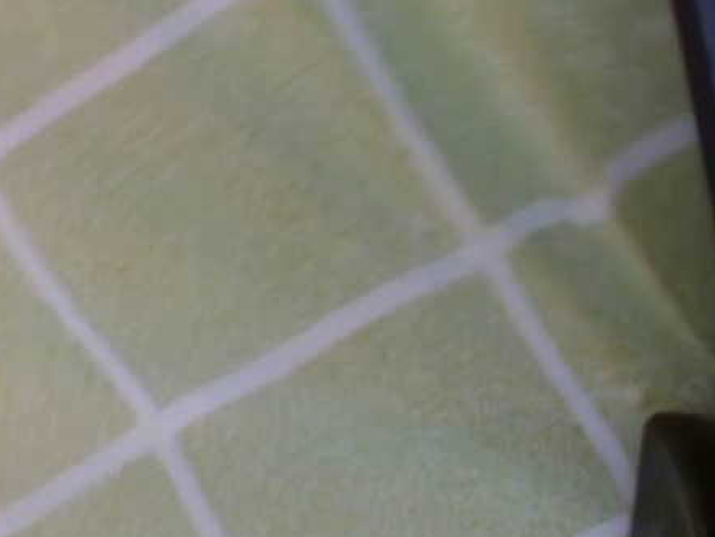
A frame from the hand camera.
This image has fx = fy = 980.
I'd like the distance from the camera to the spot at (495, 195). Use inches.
5.4 inches

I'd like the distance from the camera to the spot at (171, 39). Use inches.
5.3 inches

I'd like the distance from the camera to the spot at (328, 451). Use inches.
5.8 inches

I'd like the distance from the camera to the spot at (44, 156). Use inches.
5.6 inches

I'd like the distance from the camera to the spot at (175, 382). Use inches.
5.9 inches

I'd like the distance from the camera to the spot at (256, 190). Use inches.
5.5 inches

